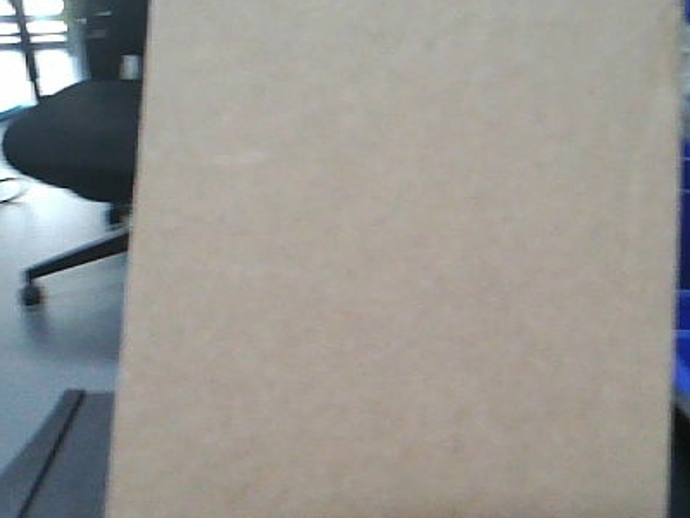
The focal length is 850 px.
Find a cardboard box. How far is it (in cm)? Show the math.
Position in the image: (407, 221)
Opposite edges: (133, 228), (676, 249)
Size in the image = √((676 − 133)² + (249 − 228)²) = 543 px
Physical size ≈ 4.8 cm
Depth = focal length × physical size ÷ size in the image = 850 × 4.8 ÷ 543 = 7.5 cm
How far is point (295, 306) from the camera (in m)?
0.07
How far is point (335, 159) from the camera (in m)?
0.07
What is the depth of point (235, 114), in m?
0.07
